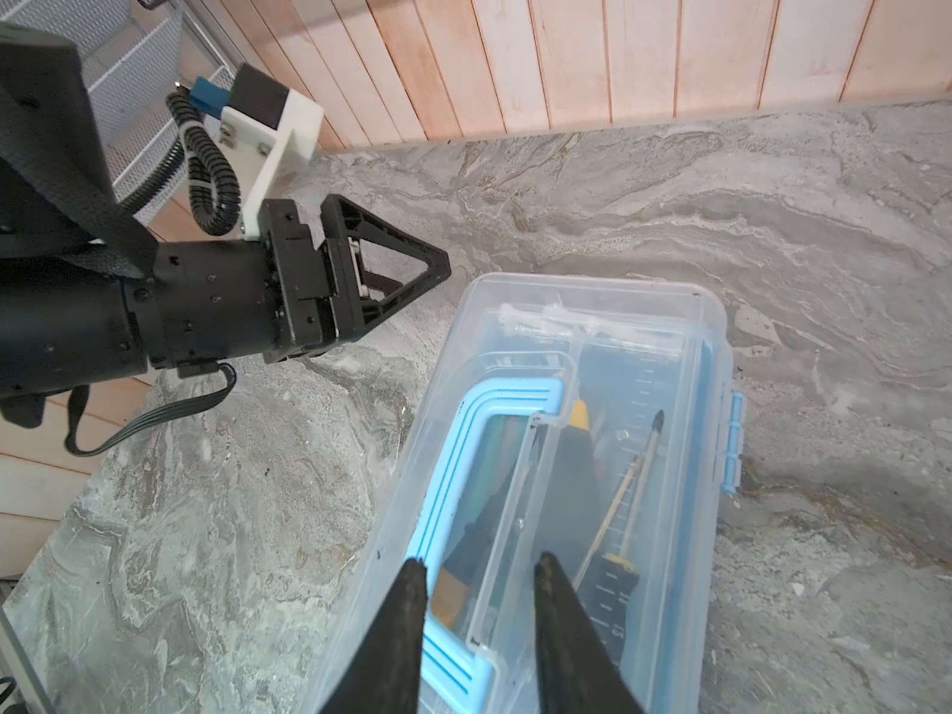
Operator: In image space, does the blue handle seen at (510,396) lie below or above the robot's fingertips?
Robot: above
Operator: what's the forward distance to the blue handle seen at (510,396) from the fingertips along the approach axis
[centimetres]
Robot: 10.5 centimetres
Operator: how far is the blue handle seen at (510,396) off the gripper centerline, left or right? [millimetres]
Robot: right: 20 millimetres
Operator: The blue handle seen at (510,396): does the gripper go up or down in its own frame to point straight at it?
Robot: down
